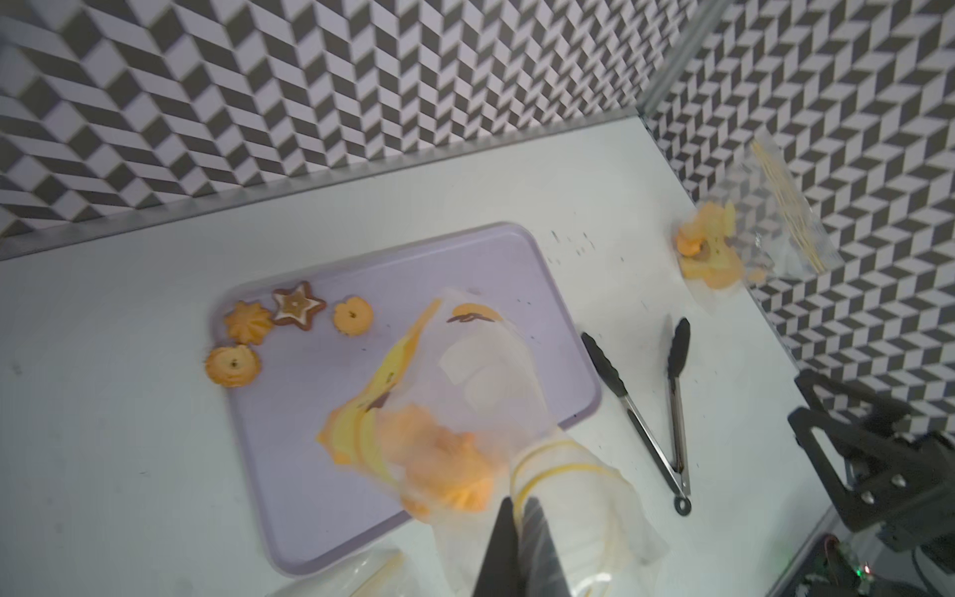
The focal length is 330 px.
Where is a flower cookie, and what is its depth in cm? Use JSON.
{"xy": [353, 318], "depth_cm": 38.8}
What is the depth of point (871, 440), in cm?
22.7
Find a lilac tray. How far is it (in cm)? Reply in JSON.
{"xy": [326, 511], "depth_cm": 32.7}
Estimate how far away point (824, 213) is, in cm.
52.2
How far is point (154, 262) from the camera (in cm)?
35.8
